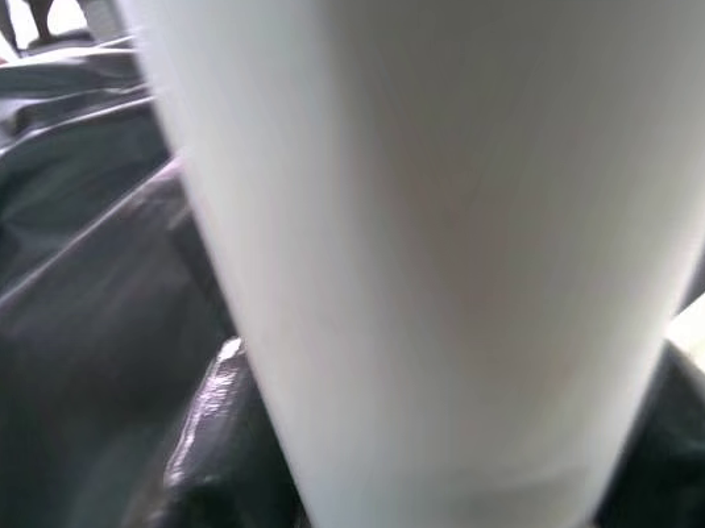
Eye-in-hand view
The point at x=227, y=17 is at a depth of 44 millimetres.
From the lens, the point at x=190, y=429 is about 60 millimetres away.
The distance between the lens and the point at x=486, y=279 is 51 millimetres.
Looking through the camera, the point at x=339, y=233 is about 50 millimetres away.
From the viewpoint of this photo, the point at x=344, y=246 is 51 millimetres away.
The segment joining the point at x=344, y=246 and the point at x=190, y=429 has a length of 28 millimetres.
